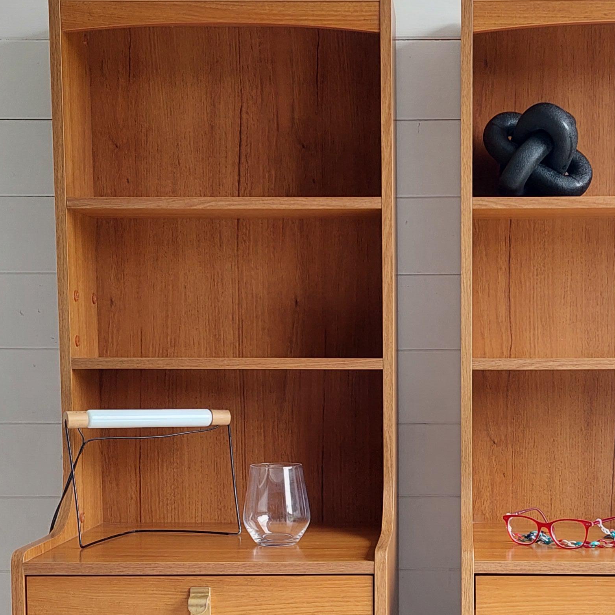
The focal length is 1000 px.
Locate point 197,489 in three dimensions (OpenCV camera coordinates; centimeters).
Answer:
(-23, 38, 210)

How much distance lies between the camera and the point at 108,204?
1.93 m

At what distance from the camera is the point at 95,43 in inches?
86.4

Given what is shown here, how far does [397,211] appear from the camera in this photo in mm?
2123

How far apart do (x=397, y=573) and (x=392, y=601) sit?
0.51 ft

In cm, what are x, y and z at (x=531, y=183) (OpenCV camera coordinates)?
(42, -23, 188)

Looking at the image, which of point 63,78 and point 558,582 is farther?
point 63,78

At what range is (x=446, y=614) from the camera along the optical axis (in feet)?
6.74

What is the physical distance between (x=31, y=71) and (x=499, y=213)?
1.05 meters

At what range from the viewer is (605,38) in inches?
81.0

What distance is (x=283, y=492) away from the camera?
180 cm

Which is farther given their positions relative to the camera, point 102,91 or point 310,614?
point 102,91

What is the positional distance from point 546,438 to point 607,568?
0.45 metres

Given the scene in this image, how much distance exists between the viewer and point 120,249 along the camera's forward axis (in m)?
2.16

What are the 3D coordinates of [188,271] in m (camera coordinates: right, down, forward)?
(-0.24, -0.07, 2.15)

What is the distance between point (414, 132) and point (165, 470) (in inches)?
34.5

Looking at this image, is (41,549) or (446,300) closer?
(41,549)

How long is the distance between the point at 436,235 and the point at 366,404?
1.25 feet

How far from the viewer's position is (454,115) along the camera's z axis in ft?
7.00

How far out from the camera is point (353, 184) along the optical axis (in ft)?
6.93

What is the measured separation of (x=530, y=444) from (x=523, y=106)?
0.69 meters
